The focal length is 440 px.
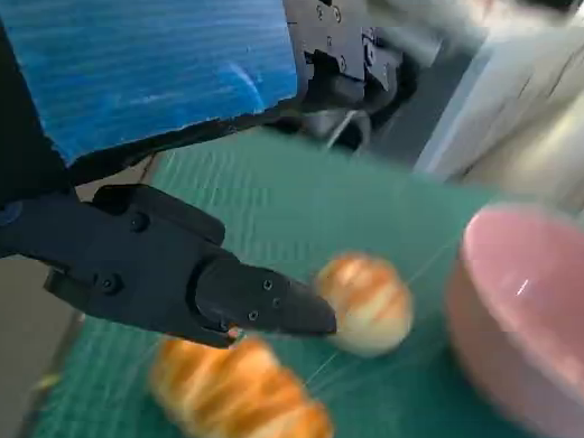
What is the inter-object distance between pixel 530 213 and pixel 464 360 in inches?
6.06

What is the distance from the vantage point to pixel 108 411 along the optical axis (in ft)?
0.81

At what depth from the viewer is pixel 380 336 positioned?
0.30 meters

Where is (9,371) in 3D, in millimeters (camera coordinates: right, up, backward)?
(-157, -85, -247)

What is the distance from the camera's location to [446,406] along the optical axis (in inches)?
12.25

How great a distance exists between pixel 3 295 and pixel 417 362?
0.29 m

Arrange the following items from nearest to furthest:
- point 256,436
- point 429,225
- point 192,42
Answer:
point 192,42 < point 256,436 < point 429,225

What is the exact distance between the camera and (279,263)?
37.0 centimetres

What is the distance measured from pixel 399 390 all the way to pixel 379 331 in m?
0.05

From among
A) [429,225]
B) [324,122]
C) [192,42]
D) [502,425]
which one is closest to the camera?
[192,42]

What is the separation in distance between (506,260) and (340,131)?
2.854ft

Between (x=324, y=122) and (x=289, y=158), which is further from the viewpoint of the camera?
(x=324, y=122)

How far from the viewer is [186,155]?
0.45 metres

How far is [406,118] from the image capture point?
1416mm

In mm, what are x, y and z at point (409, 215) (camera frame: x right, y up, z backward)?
(130, 4, -480)

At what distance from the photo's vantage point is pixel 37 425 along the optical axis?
231 millimetres

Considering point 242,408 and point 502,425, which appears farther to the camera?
point 502,425

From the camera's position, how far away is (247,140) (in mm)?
499

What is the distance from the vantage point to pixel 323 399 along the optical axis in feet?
0.94

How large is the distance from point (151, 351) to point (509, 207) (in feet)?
0.98

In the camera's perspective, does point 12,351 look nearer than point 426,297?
Yes

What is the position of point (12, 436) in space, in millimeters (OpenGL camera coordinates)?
(-141, -110, -224)

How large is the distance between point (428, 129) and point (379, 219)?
1.02m
